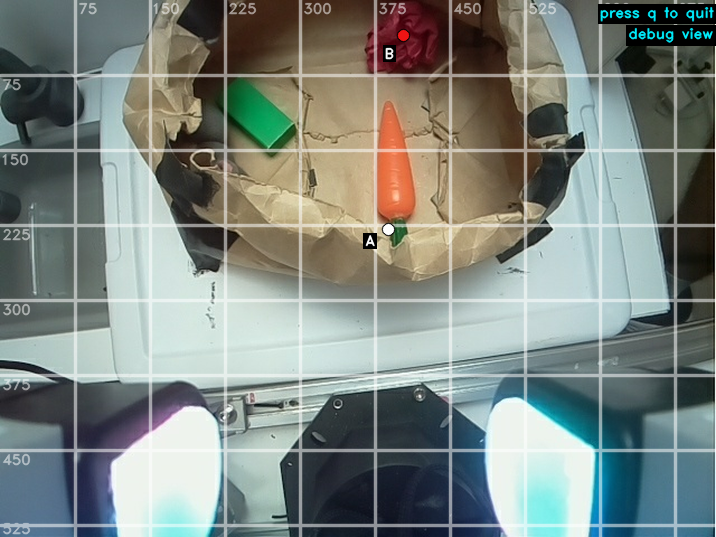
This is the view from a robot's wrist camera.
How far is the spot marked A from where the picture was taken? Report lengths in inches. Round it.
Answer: 11
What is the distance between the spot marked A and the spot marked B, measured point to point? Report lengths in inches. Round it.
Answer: 6
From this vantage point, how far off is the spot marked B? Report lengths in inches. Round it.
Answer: 11
